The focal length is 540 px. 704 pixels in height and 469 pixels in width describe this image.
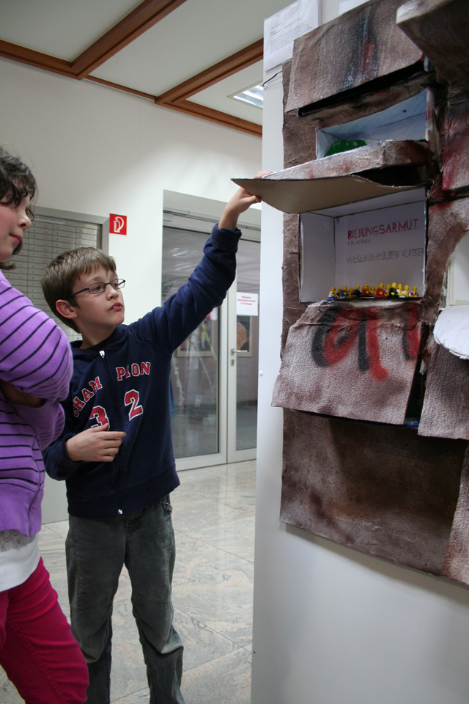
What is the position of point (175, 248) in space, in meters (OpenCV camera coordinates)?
(-0.51, -0.89, 4.67)

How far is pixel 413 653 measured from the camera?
1123 millimetres

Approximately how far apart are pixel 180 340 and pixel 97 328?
22 cm

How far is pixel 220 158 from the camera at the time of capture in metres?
4.17

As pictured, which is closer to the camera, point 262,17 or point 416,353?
point 416,353

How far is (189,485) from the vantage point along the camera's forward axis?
4176 millimetres

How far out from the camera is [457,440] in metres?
1.04

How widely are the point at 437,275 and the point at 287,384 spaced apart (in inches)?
15.0

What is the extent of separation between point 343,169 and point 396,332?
1.06 ft

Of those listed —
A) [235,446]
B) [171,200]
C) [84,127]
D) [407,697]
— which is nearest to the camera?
[407,697]

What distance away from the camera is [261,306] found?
1479mm

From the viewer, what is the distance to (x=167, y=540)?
1.40 meters

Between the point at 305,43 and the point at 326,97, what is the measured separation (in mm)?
161

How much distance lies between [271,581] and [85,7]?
9.13 ft

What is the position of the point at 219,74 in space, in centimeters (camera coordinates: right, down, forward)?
(-9, -172, 337)

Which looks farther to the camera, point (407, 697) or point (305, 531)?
point (305, 531)

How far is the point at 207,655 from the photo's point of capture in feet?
6.57

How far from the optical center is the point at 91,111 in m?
3.49

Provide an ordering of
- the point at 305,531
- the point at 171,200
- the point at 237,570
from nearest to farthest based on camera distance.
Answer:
1. the point at 305,531
2. the point at 237,570
3. the point at 171,200

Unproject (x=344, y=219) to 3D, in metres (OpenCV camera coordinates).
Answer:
(0.26, -0.32, 1.30)

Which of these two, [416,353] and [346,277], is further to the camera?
[346,277]

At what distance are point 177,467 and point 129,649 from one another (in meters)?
2.53

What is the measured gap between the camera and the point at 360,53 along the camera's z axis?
1110 millimetres
